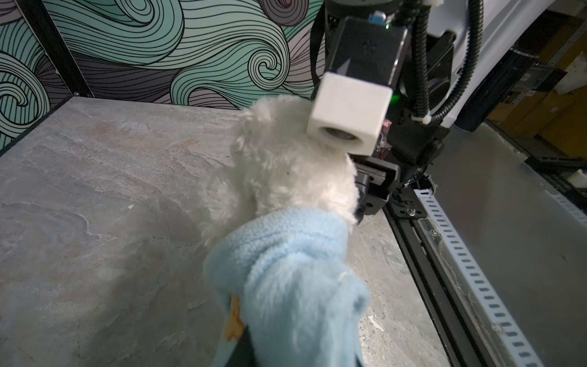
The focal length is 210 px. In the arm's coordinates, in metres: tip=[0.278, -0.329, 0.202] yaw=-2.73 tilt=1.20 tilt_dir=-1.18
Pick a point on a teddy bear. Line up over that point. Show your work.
Teddy bear: at (279, 165)
Where the gripper would land: (276, 357)
Offset right in the picture ~ -0.006 m
Offset up in the picture ~ 0.055 m
Picture right, in the arm's axes = (cos(yaw), sin(yaw)) = (cos(-2.73), sin(-2.73)) = (-0.916, -0.400)
Picture up, in the arm's axes = (-sin(yaw), cos(yaw)) = (0.400, -0.916)
Move = offset right * picture right + offset up * picture up = -0.006 * (-0.916, -0.400) + 0.055 * (0.400, -0.916) = (0.027, -0.048) m
New position = tip + move = (0.278, -0.329) + (0.027, -0.048) = (0.305, -0.377) m
Distance to move = sqrt(0.027**2 + (-0.048)**2) = 0.055 m
Lined up before the move (within 0.02 m)? 0.055 >= 0.02, so no
